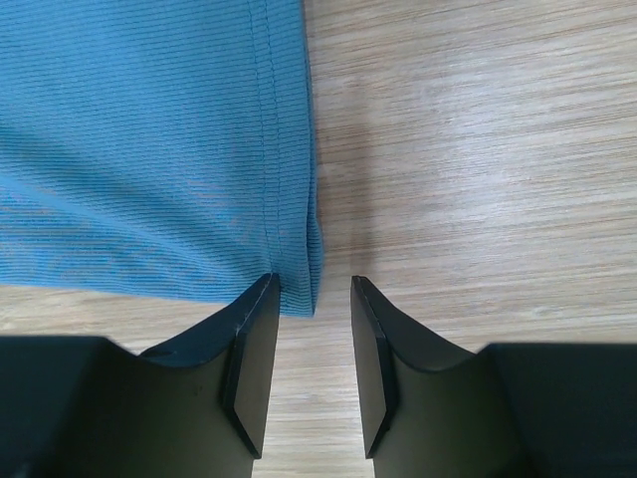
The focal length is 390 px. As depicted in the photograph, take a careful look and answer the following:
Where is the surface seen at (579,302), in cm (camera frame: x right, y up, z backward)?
(10.2, -2.5, -15.1)

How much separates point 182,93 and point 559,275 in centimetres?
15.2

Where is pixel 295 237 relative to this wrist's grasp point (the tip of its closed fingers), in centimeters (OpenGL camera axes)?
(-0.6, 1.8, 0.5)

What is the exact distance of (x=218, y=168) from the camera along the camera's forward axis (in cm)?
13.9

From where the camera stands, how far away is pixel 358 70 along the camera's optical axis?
126mm

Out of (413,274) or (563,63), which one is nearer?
(563,63)

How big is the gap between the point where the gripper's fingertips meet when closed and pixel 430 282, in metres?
0.047

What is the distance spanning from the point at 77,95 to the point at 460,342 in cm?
17.5

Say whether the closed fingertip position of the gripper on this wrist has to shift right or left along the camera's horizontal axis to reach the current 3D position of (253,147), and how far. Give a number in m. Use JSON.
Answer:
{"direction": "left", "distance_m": 0.020}

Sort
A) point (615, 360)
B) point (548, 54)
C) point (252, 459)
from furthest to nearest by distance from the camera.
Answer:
point (548, 54) → point (252, 459) → point (615, 360)

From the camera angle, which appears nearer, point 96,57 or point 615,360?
point 615,360

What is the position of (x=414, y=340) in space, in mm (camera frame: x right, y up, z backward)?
(21, -22, -85)

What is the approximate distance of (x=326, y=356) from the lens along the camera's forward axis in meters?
0.174

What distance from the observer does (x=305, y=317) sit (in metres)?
0.163

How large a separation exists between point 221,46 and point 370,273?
9.7 centimetres

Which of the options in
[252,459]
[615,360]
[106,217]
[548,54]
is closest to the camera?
[615,360]

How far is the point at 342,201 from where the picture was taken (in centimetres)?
14.4

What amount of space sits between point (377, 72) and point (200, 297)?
10.9 cm

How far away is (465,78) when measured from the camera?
123 mm

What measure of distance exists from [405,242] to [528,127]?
5.6 centimetres

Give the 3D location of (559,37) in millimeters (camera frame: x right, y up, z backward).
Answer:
(72, 61, -116)

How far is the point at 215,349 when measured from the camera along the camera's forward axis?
7.8cm

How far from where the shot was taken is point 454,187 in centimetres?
13.8

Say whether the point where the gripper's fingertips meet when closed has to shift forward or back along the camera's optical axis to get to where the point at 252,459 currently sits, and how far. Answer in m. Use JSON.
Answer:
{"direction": "back", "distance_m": 0.053}

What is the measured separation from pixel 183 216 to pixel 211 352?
84mm

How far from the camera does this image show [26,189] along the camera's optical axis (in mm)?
149
